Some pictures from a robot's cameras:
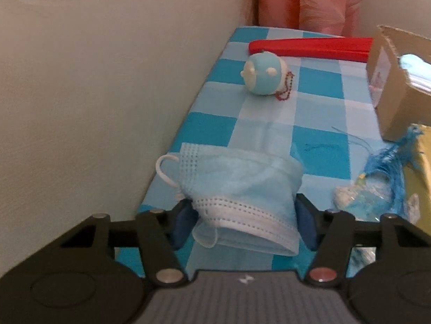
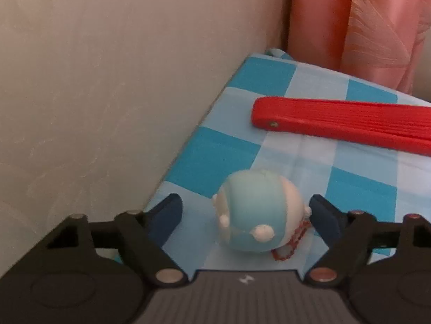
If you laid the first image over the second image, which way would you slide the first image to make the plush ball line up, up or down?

down

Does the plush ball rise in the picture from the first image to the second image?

no

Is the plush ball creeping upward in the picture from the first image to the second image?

no

